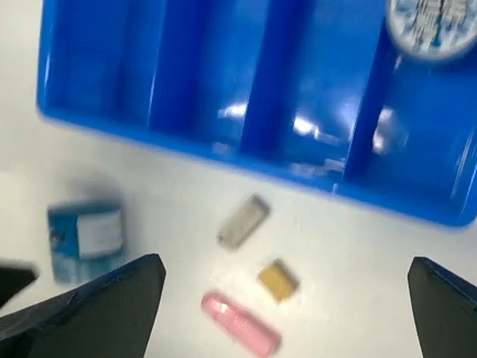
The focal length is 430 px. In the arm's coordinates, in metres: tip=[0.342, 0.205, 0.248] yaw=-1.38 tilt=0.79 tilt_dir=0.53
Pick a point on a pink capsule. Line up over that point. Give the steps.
Pink capsule: pixel (245, 328)
Where the gripper would land: (380, 198)
Error right in the picture ≈ -0.124 m
Error up in the picture ≈ -0.130 m
Picture right, in the arm's axes = (cos(yaw), sin(yaw)) = (cos(-1.38), sin(-1.38)) = (0.190, -0.982)
Picture up, in the arm's axes = (-sin(yaw), cos(yaw)) = (0.982, 0.190)
Move = error right × picture right + error up × picture up = -0.124 × (0.190, -0.982) + (-0.130) × (0.982, 0.190) = (-0.151, 0.097) m
Goal = tip + move = (0.342, 0.205) + (-0.151, 0.097) = (0.191, 0.302) m
Distance to move = √((-0.151)² + 0.097²) = 0.179 m
Lined up to begin with (within 0.02 m)? 0.179 ≥ 0.02, so no
